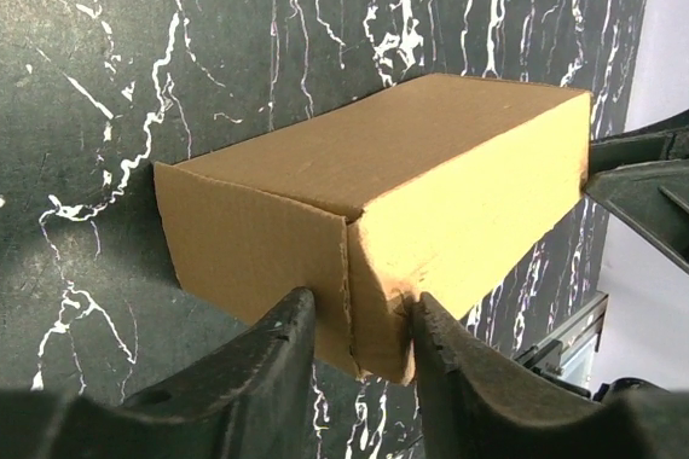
Need the left-right offset of the cardboard @ (387,202) wrt the fingertips. Use mm. A rough figure will do.
Answer: Roughly 7 mm right.
